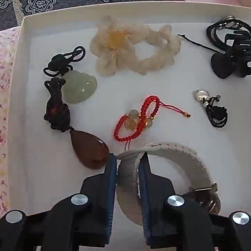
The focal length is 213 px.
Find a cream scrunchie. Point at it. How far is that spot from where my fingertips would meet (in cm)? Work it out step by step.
Where the fingertips would meet: pixel (126, 163), depth ≈ 13.1 cm
Cream scrunchie: pixel (133, 51), depth ≈ 20.3 cm
Forward = object depth - fingertip depth = 20.3 - 13.1 = 7.2 cm
Right of the fingertips ≈ 0.7 cm
Down from the fingertips ≈ -9.1 cm
Total distance = √(forward² + right² + down²) = √(7.2² + 0.7² + (-9.1)²) = 11.6 cm
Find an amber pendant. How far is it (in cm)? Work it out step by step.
Position in the image: (90, 151)
Edges: (81, 163), (92, 134)
Apparent size = √((92 - 81)² + (163 - 134)²) = 31 px
Actual size ≈ 2.5 cm
Distance = focal length × actual size / apparent size = 213 × 2.5 / 31 = 17.2 cm
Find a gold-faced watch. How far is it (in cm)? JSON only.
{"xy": [181, 160], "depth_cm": 13.9}
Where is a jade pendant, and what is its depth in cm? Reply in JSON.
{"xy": [79, 89], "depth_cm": 18.8}
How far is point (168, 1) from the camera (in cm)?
21.7
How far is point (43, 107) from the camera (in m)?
0.185
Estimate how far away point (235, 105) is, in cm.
19.8
